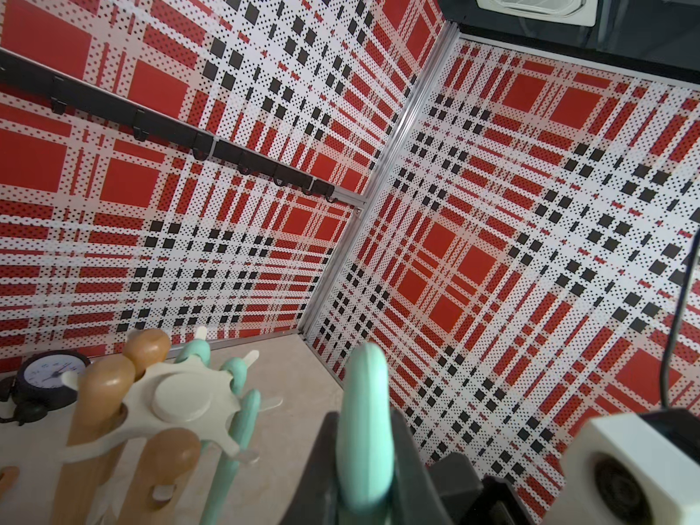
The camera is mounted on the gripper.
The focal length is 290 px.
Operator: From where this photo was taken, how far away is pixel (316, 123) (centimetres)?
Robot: 65.5
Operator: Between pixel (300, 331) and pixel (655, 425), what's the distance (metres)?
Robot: 0.982
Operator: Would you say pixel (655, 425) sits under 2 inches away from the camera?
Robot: no
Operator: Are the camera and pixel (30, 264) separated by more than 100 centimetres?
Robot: no
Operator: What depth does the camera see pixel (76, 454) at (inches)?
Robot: 5.3
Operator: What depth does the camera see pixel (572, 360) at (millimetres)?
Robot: 594
